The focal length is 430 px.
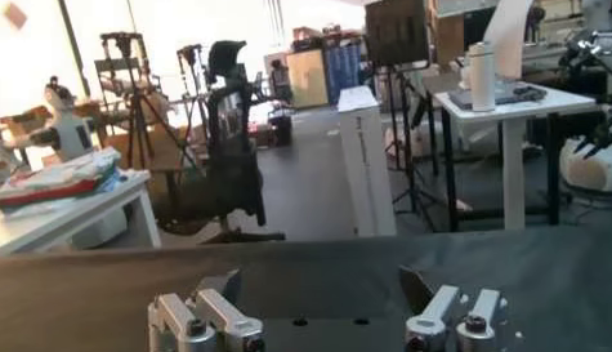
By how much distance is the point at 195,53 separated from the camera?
366.8 cm

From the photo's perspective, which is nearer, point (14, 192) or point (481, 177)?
point (14, 192)

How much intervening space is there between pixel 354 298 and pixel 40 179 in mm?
1031

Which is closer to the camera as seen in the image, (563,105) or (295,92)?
(563,105)

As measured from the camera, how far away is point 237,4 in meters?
7.96

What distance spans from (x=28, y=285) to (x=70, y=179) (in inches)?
21.21

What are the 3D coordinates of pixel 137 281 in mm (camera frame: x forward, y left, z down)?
(593, 238, 149)

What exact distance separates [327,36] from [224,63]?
626.4cm

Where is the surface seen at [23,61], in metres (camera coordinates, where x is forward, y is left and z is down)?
(4.180, 2.818, -1.144)

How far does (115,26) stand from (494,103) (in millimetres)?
5485

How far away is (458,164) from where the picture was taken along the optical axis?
10.772ft

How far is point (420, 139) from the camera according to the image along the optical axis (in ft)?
12.02

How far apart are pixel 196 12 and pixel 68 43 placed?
9.828 ft

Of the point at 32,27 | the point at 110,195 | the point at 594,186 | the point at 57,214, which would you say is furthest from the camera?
the point at 32,27

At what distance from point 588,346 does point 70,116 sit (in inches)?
121.80

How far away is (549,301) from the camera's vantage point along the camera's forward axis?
0.41 meters

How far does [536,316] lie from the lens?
391 millimetres

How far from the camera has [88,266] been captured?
0.67 meters

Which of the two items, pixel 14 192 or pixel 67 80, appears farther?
pixel 67 80

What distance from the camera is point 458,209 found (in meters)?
2.35

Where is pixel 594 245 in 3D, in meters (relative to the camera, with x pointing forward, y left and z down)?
(0.485, -0.330, 0.080)

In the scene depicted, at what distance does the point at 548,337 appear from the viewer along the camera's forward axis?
36.4 centimetres

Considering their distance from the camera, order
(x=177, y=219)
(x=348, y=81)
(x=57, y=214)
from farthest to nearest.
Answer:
(x=348, y=81), (x=177, y=219), (x=57, y=214)
